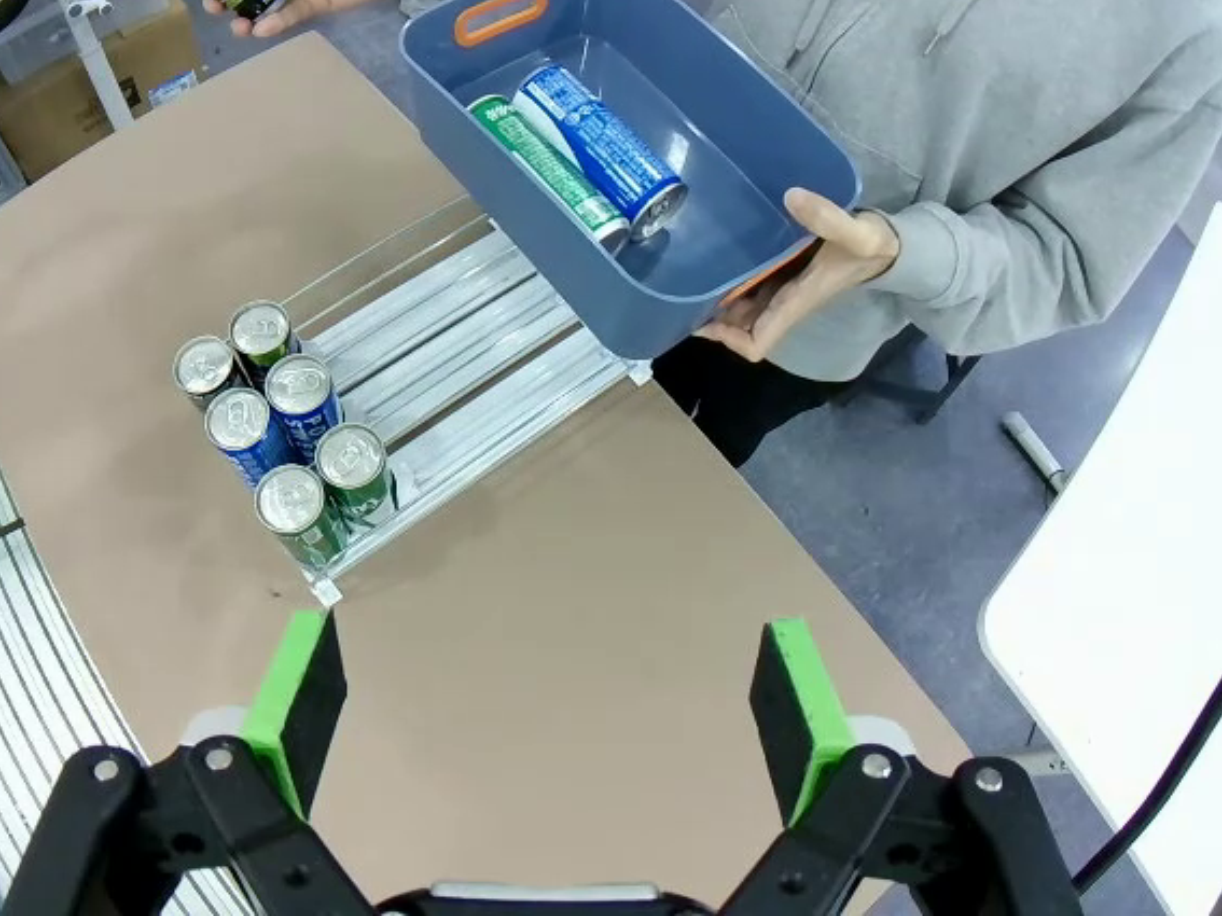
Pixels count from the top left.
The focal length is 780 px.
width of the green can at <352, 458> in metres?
0.048 meters
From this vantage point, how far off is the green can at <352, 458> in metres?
0.556 meters
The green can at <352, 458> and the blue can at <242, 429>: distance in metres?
0.089 meters
